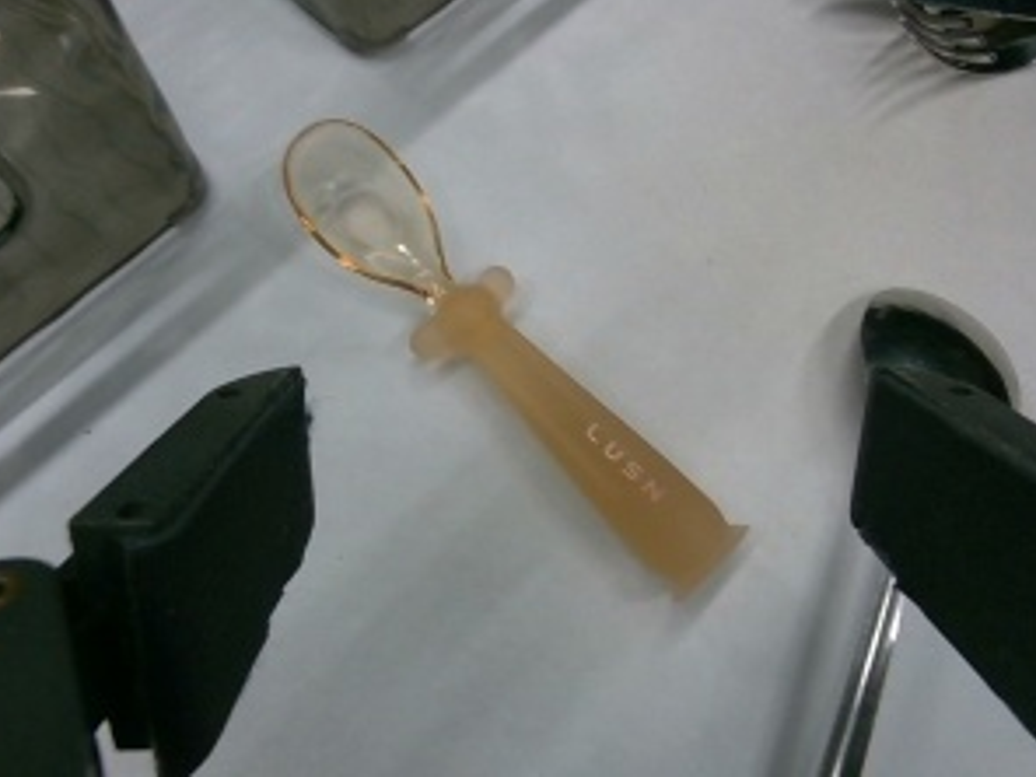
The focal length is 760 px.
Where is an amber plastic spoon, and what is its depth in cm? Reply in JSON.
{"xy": [519, 372], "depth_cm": 16.1}
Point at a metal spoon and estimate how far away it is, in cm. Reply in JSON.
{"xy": [904, 334], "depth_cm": 17.5}
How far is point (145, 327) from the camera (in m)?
0.171
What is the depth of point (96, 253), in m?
0.164
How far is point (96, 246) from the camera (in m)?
0.162
